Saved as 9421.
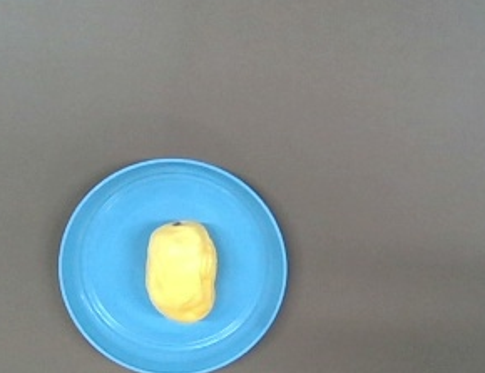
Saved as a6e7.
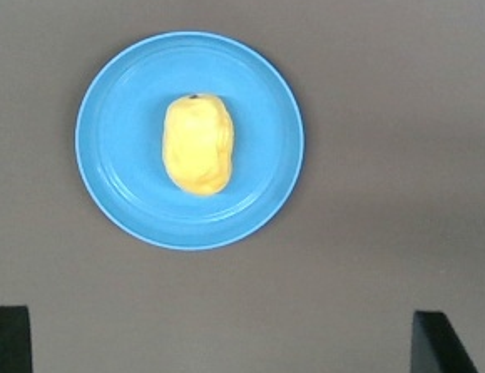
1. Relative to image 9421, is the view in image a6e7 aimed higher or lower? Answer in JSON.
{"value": "lower"}
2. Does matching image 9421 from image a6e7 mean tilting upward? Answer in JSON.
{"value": "yes"}
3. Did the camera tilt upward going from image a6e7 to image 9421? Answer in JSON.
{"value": "yes"}
